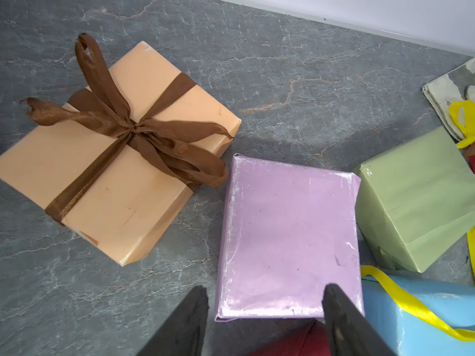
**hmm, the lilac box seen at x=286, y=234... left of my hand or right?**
Right

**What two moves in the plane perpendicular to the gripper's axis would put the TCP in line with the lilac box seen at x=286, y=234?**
Right by 0.9 in, down by 1.5 in

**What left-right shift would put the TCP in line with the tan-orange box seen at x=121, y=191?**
Left by 4.8 in

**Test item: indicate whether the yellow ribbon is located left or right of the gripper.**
Right

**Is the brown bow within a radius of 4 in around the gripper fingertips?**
No

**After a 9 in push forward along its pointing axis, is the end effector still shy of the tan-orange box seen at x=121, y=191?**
No

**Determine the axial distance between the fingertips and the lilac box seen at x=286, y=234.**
3.3 in

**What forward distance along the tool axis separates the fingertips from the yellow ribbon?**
2.4 in

